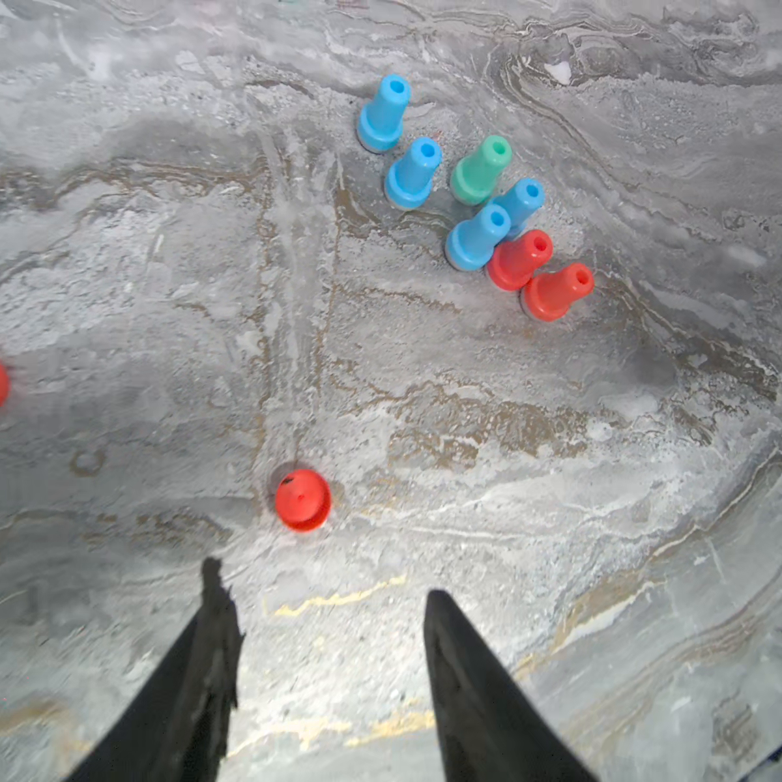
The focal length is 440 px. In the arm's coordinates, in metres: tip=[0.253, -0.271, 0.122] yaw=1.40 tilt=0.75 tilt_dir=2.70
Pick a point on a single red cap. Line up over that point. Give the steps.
Single red cap: at (303, 499)
Going straight down, the gripper lands at: (273, 550)
Error right in the picture ≈ 0.013 m
Error up in the picture ≈ 0.020 m
Picture right, in the arm's axes = (cos(yaw), sin(yaw)) = (cos(1.40), sin(1.40)) = (0.170, 0.985)
Picture up, in the arm's axes = (-sin(yaw), cos(yaw)) = (-0.985, 0.170)
Move = error right * picture right + error up * picture up = 0.013 * (0.170, 0.985) + 0.020 * (-0.985, 0.170) = (-0.017, 0.016) m
New position = tip + move = (0.253, -0.271) + (-0.017, 0.016) = (0.236, -0.255) m
Distance to move = sqrt((-0.017)^2 + 0.016^2) = 0.023 m
Already lined up (within 0.02 m)? 0.023 >= 0.02, so no
